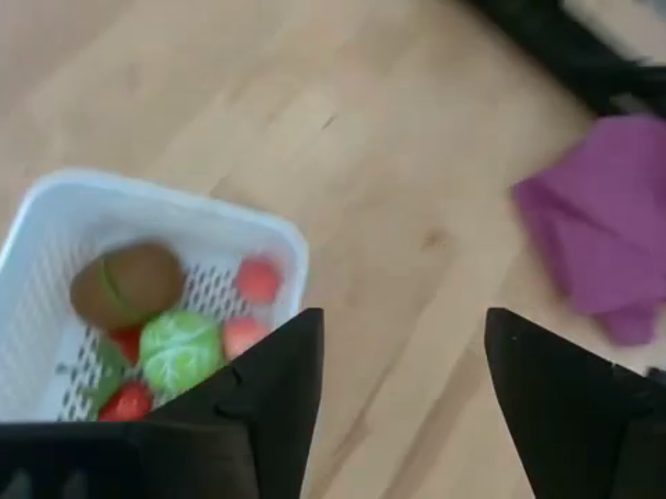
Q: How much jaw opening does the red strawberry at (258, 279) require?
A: 3.0 cm
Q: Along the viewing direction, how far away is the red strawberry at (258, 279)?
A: 30.8 cm
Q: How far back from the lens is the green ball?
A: 26.5 cm
